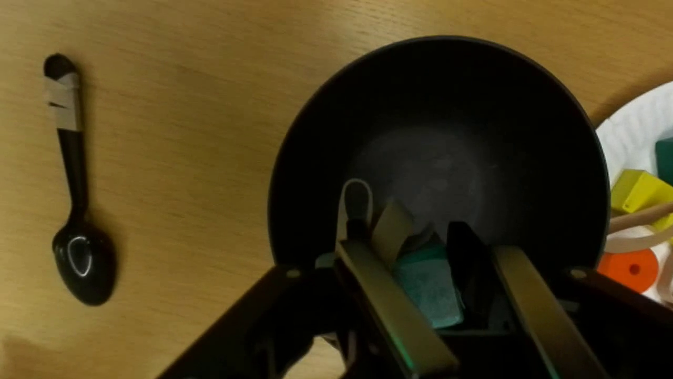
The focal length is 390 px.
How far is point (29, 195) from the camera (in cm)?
24.7
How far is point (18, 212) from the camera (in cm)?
24.7
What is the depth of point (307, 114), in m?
0.183
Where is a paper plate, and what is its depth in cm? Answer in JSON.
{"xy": [639, 125], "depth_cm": 24.8}
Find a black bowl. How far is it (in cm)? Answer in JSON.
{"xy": [442, 120], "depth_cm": 24.4}
